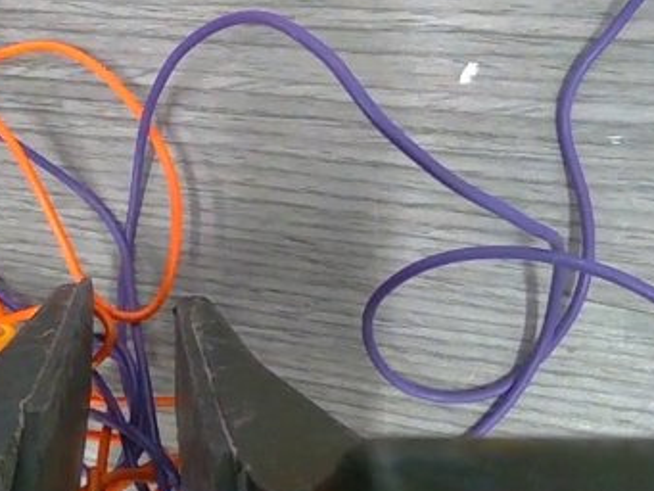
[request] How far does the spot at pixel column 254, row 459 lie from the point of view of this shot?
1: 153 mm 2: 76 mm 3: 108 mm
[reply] 2
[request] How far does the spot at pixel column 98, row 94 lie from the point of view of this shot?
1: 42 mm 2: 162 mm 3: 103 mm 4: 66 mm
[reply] 2
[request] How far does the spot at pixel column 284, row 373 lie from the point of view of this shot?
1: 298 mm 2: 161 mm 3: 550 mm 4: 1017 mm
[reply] 2
